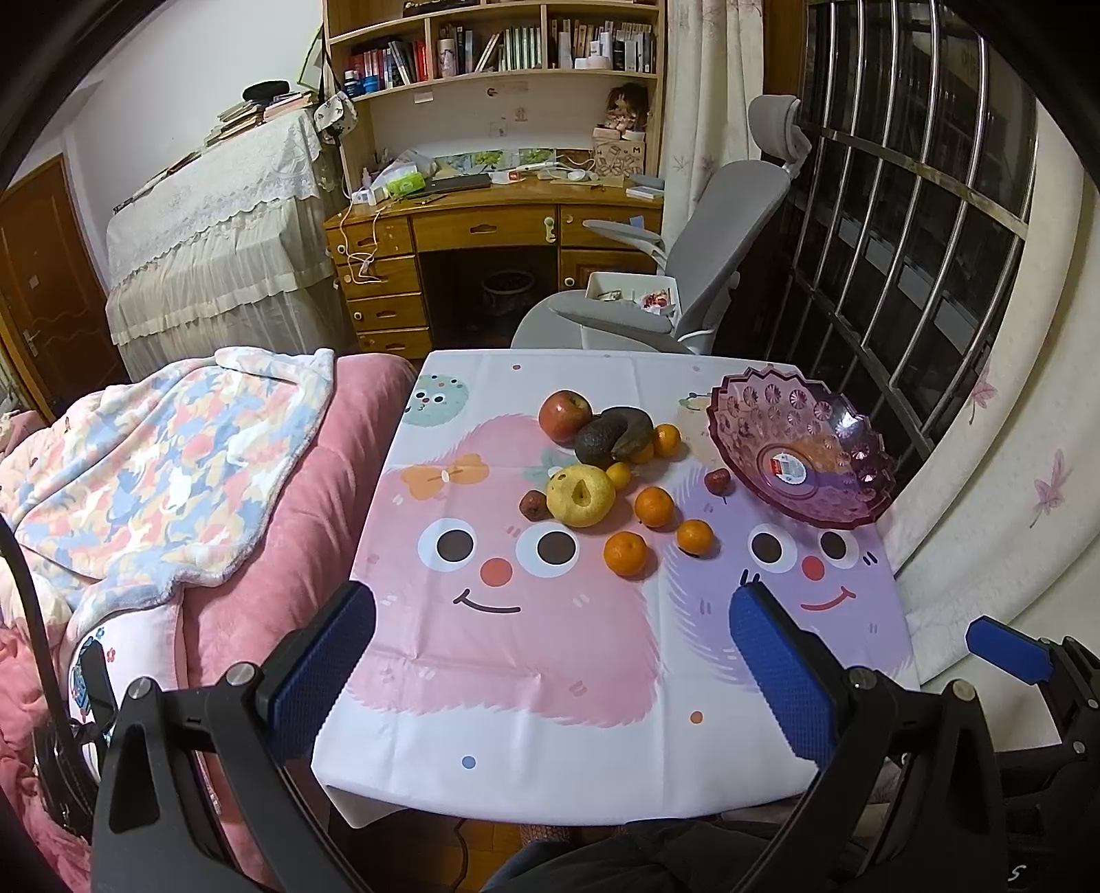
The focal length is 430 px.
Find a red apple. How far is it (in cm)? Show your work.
Pixel: (567, 411)
Edge pixels: (546, 434), (581, 396)
Apparent span = √((581 - 546)² + (434 - 396)²) = 52 px
Actual span ≈ 6.5 cm
Depth = focal length · actual span / apparent span = 430 · 6.5 / 52 = 53.8 cm
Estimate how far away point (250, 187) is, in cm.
104.3
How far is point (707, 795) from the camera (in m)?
0.277
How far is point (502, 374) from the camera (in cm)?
65.0
